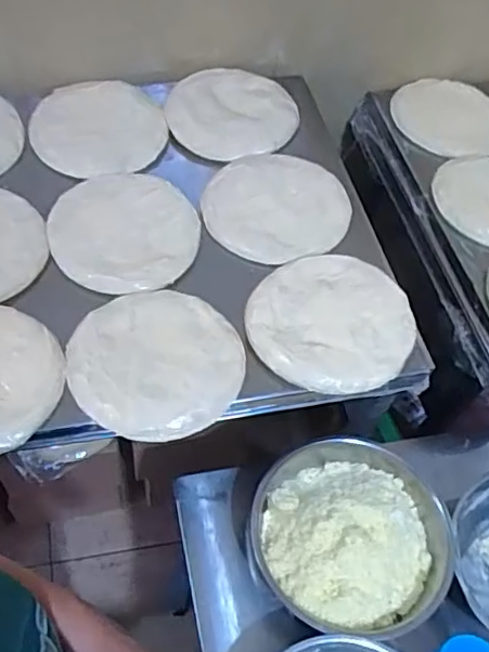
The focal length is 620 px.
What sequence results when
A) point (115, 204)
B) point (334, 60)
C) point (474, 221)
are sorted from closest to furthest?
point (115, 204) → point (474, 221) → point (334, 60)

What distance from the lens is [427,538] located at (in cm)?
90.0

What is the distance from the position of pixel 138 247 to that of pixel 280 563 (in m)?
0.472

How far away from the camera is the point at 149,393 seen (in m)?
0.726

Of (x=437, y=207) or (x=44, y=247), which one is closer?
(x=44, y=247)

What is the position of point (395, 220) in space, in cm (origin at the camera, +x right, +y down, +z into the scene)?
(28.6, -20.0, 122.0)

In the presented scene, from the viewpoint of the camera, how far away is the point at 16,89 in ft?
3.436

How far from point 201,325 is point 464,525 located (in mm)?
503

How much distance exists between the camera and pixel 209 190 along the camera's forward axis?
95.5cm

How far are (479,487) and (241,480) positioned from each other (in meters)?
0.347

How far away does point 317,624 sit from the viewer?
75.9 centimetres

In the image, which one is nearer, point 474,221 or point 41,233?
point 41,233

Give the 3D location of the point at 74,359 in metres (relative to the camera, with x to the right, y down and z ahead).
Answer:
(-0.209, 0.041, 0.751)

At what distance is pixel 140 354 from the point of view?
0.756 m

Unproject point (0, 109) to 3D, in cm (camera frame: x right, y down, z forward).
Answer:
(-40.4, -35.7, 103.2)

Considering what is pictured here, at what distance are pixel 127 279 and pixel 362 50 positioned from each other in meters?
0.807

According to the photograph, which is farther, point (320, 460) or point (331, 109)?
point (331, 109)

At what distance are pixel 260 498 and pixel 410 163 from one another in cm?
63.7

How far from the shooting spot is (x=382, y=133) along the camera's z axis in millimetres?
1170

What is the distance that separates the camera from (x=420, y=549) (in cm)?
86.5

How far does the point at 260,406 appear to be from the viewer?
30.44 inches

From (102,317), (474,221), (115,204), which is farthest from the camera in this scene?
(474,221)

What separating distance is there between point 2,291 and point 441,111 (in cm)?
84.0
